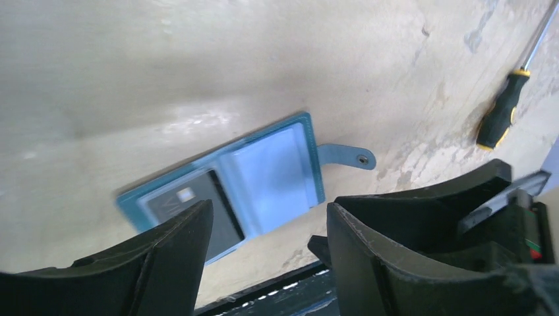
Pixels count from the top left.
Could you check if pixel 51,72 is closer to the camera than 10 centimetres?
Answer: no
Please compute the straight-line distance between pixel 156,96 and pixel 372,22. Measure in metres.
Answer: about 0.177 metres
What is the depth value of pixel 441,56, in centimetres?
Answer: about 28.5 centimetres
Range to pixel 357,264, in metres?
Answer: about 0.090 metres
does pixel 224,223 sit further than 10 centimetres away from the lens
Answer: yes
